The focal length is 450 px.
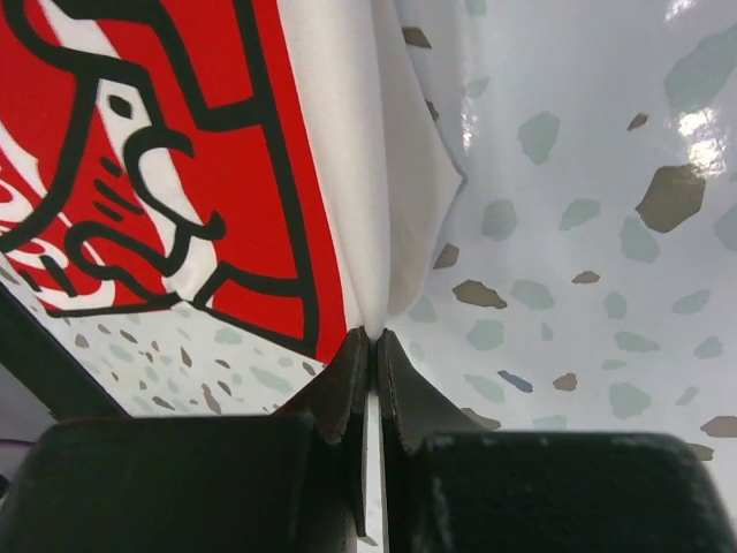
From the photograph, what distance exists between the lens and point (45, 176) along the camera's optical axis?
0.761ft

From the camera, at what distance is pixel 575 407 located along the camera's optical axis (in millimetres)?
188

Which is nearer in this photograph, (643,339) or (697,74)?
(697,74)

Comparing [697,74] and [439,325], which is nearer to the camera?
[697,74]

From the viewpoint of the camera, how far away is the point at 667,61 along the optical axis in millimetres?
111

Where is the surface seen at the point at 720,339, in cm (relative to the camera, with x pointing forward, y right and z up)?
(14.7, 11.2, -1.8)

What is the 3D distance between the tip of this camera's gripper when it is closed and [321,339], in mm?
81

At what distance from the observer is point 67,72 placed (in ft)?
0.607

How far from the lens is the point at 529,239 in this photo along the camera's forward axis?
152mm

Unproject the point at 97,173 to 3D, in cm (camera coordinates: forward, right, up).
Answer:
(21.5, -13.5, 5.3)

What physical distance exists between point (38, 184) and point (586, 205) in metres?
0.266

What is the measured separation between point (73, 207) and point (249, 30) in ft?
0.518

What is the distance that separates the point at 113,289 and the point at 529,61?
10.23 inches

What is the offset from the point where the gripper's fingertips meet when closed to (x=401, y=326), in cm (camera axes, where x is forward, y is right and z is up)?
(4.9, 1.2, -0.1)

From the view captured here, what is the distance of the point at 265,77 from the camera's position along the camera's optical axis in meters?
0.153

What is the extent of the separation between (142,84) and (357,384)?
0.154m

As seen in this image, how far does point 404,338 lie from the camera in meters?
0.202

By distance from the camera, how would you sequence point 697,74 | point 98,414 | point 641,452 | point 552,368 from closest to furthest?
point 641,452, point 697,74, point 552,368, point 98,414

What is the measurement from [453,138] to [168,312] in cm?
20.0

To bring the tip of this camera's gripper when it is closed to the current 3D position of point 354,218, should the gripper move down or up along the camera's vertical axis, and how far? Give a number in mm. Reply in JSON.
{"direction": "up", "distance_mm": 38}

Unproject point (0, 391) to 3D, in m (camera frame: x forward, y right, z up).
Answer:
(0.463, -0.390, -0.111)

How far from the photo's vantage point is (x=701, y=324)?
14.6 centimetres

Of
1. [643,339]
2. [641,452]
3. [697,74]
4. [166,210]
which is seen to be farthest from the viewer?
[166,210]

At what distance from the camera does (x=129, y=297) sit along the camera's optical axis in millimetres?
271

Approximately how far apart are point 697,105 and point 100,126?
22.0cm

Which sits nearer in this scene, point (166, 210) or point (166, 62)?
point (166, 62)

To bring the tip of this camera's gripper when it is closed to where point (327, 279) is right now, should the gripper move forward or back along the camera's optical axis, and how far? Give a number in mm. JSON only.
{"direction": "forward", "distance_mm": 50}
